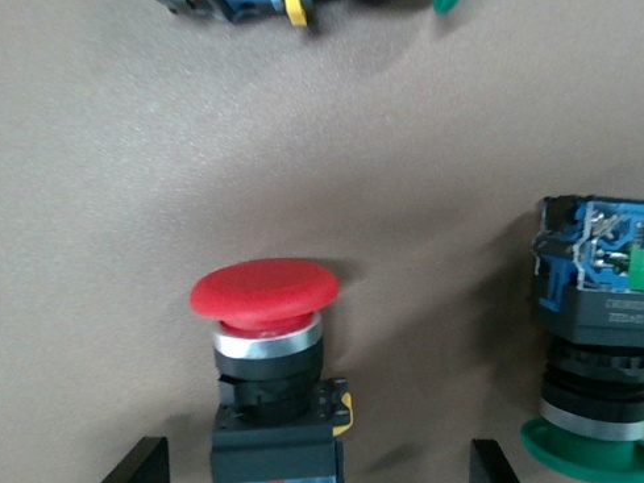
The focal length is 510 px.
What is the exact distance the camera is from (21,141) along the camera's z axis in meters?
0.150

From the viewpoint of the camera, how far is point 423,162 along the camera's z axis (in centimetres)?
15.3

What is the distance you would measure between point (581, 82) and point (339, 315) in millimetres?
102

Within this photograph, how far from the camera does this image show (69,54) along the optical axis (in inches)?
5.80

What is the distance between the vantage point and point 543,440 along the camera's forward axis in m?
0.143

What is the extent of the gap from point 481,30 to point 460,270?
0.072m

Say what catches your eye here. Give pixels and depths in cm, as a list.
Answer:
- green button (613, 332): 13.1 cm

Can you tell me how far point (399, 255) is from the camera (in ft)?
0.514

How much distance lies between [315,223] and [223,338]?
4.5 centimetres

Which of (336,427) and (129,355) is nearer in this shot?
(336,427)

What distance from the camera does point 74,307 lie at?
0.157m

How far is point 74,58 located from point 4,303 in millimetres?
74

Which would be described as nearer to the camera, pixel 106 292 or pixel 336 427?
pixel 336 427

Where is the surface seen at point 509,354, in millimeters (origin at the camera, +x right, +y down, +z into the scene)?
(61, 37, 162)

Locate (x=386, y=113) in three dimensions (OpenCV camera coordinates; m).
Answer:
(0.019, -0.038, 0.151)

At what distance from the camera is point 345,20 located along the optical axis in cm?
14.8

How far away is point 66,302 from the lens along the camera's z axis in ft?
0.513
